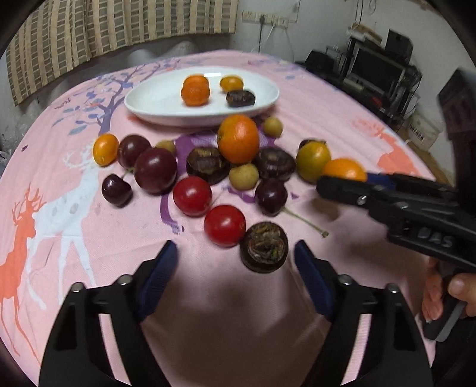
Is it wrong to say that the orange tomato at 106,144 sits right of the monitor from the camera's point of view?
Yes
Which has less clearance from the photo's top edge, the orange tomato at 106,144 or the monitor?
The monitor
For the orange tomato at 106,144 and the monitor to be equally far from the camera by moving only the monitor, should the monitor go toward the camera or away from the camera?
Toward the camera
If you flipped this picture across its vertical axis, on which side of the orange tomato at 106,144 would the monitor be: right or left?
Left
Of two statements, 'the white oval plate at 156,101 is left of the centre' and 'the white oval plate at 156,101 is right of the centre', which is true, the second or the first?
The first
